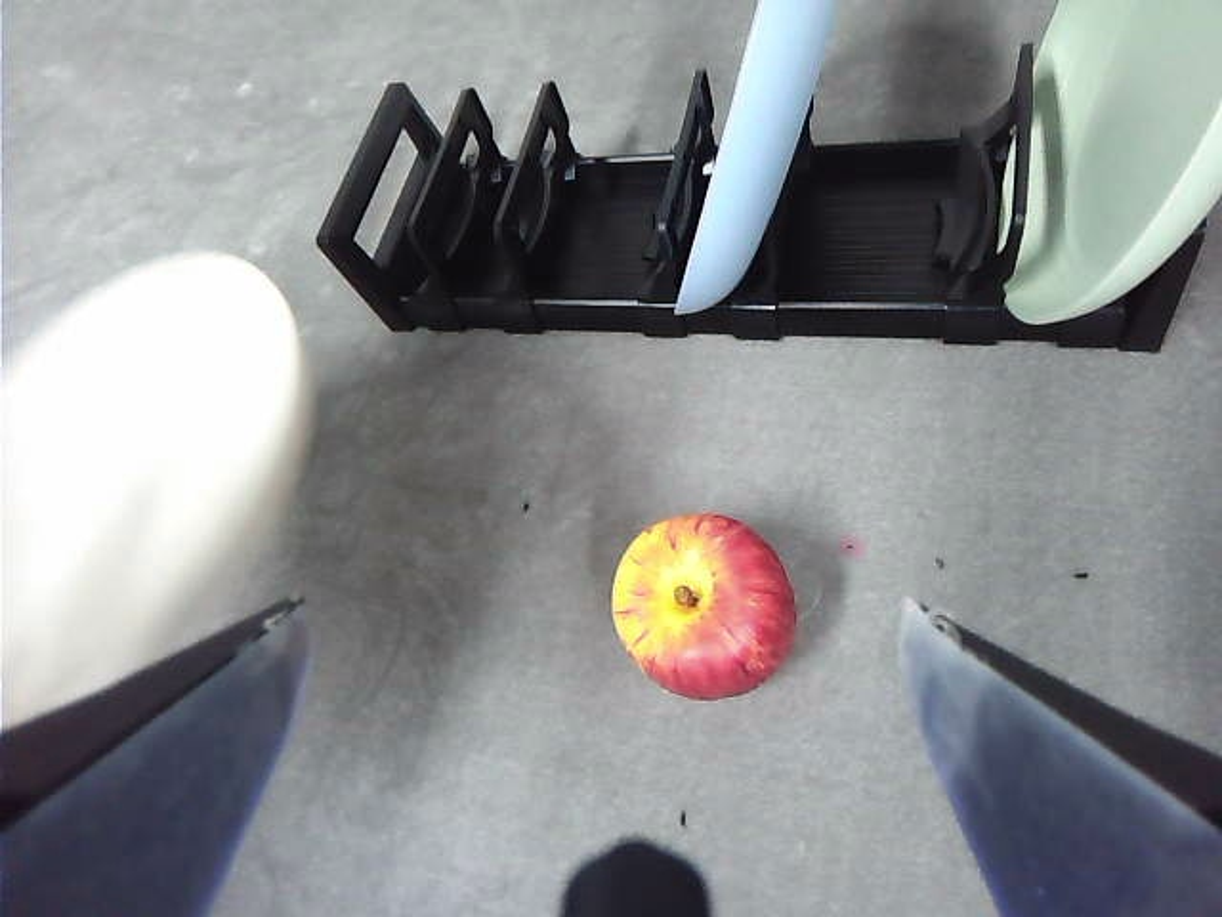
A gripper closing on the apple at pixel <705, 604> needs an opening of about 0.07 meters.
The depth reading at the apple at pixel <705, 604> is 0.32 meters.
